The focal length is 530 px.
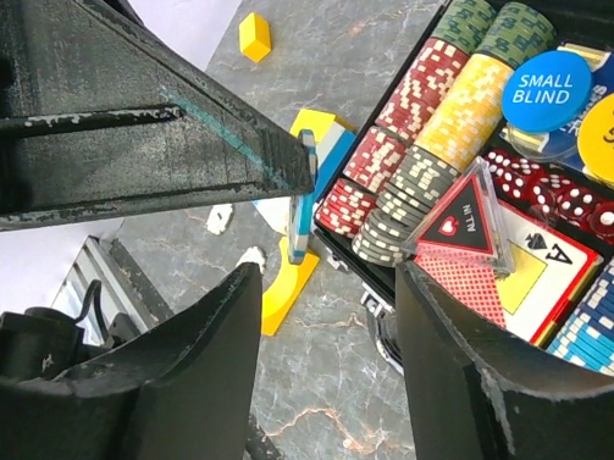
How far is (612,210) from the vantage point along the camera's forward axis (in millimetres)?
246

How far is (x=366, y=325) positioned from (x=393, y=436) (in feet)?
0.25

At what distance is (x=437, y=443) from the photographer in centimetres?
8.8

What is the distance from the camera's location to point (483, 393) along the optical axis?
0.206 ft

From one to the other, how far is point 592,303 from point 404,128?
16.6cm

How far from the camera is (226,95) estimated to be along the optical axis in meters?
0.13

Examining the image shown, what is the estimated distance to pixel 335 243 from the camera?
36.6 cm

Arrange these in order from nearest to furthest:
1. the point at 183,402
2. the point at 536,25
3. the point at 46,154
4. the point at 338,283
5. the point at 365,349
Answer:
1. the point at 183,402
2. the point at 46,154
3. the point at 536,25
4. the point at 365,349
5. the point at 338,283

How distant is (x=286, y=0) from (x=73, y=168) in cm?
54.1

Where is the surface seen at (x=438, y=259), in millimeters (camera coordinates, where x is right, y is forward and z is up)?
(77, 305, -17)

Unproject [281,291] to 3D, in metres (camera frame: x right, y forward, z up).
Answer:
(-0.020, 0.426, -0.049)

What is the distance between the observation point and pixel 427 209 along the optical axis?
31.7cm

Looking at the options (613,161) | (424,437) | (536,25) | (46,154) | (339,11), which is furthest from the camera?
(339,11)

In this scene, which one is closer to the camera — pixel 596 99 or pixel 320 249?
pixel 596 99

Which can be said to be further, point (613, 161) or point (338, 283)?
point (338, 283)

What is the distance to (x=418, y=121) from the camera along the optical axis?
341 mm

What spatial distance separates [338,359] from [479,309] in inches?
5.04

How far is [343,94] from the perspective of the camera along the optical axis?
1.545 ft

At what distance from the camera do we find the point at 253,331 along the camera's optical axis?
12.7 cm

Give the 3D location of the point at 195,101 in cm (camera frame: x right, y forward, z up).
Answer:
(-2.7, 12.9, 3.1)

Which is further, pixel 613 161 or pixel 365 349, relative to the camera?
pixel 365 349

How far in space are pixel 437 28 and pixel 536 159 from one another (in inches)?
4.94

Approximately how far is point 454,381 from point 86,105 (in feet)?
0.35
